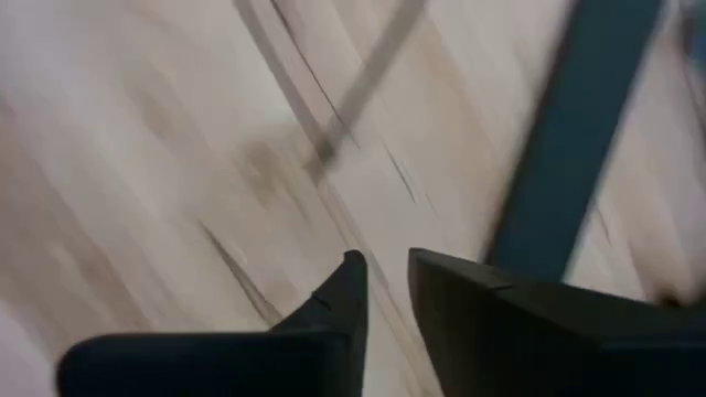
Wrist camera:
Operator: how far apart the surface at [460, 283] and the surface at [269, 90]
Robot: Approximately 0.149m
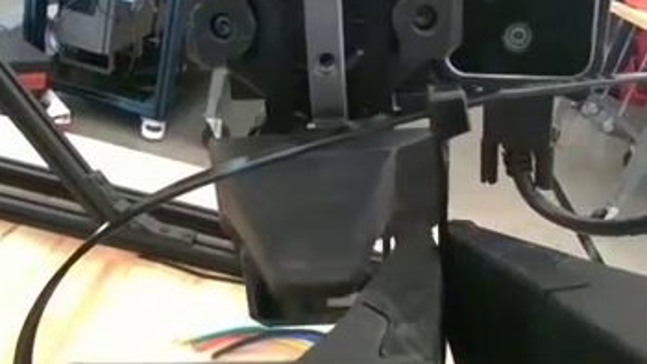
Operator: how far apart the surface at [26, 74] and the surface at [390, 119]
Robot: Approximately 2.445m
